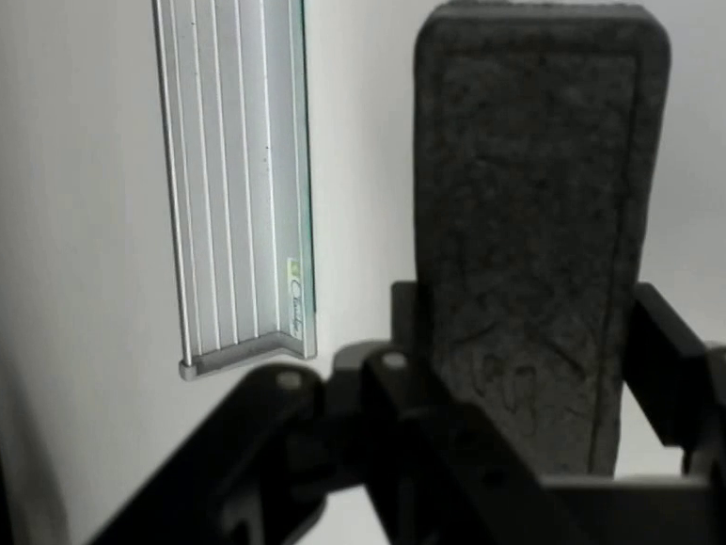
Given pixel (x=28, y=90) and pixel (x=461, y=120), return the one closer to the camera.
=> Pixel (x=461, y=120) is nearer the lens.
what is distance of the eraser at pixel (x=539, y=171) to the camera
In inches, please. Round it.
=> I'd estimate 5 inches.
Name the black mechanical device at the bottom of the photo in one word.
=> Gripper
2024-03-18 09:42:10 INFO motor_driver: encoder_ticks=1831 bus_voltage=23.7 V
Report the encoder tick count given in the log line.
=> 1831 ticks
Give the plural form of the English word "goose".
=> Geese
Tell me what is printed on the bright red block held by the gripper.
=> The block is dark grey, not red.
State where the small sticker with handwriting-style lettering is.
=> On the ridged metallic tray
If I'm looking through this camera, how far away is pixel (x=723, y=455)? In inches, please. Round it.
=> Maybe 4 inches.
